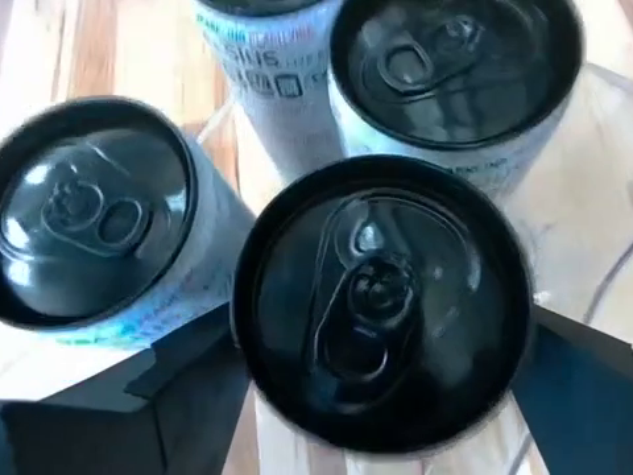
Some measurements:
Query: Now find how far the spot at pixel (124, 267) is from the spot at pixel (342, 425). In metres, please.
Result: about 0.056 m
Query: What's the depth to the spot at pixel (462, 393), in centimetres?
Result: about 8.7 cm
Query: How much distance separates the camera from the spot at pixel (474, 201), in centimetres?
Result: about 9.0 cm
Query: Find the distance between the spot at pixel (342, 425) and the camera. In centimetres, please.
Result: about 8.8 cm
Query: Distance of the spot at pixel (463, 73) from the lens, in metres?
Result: about 0.096 m
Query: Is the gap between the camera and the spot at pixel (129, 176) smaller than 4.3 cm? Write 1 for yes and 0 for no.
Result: 0
